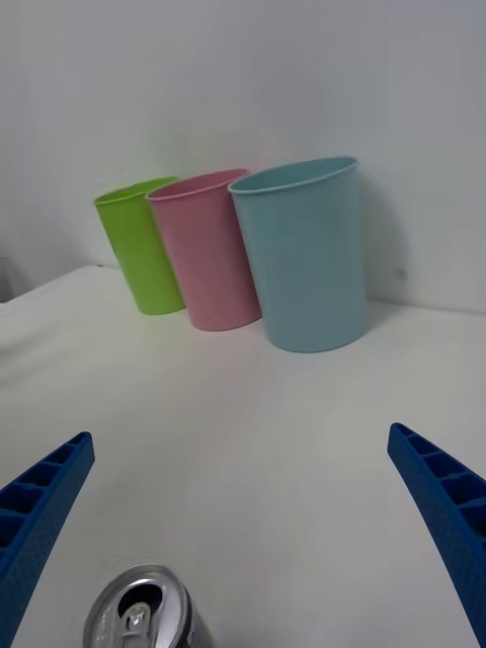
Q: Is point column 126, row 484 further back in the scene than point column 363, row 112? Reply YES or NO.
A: NO.
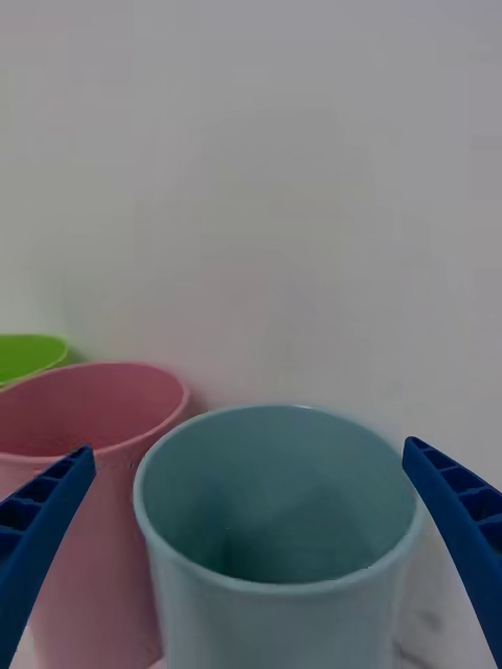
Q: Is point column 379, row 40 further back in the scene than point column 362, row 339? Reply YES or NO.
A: NO.
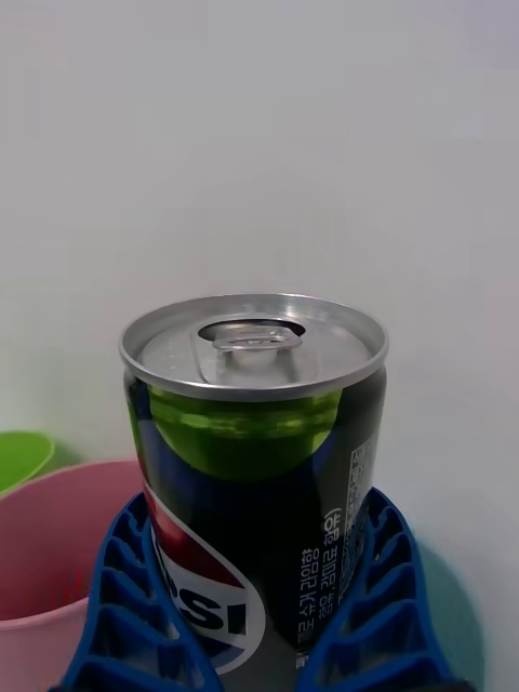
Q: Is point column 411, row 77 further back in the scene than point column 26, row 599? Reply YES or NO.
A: NO.
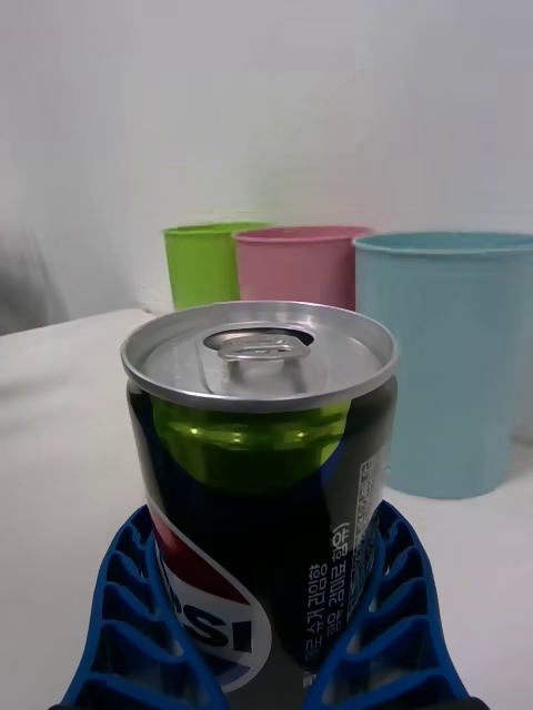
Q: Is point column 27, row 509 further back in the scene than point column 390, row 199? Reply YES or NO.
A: NO.
